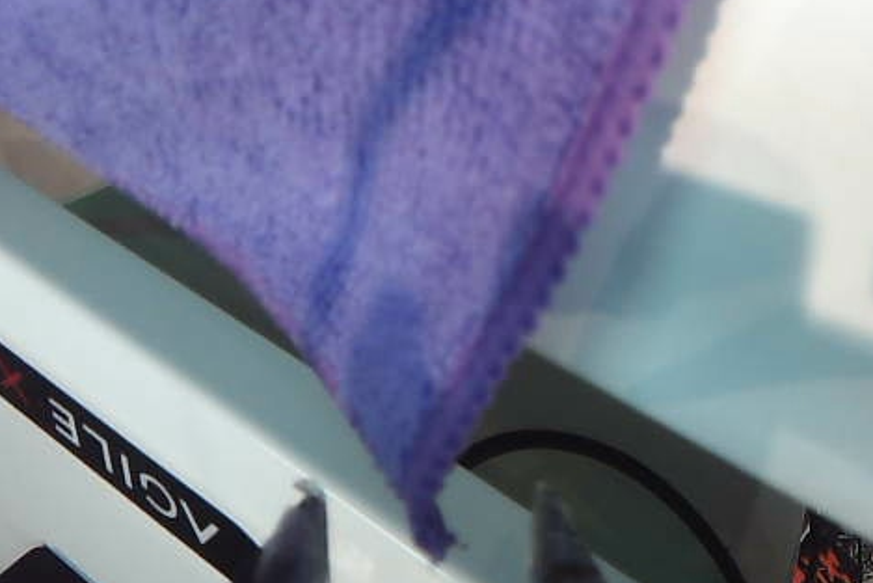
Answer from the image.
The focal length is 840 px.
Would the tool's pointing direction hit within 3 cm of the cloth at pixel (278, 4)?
No

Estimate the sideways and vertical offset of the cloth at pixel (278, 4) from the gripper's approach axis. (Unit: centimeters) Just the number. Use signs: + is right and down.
(-1.8, -4.8)

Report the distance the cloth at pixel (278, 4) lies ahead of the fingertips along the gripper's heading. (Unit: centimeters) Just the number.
2.8

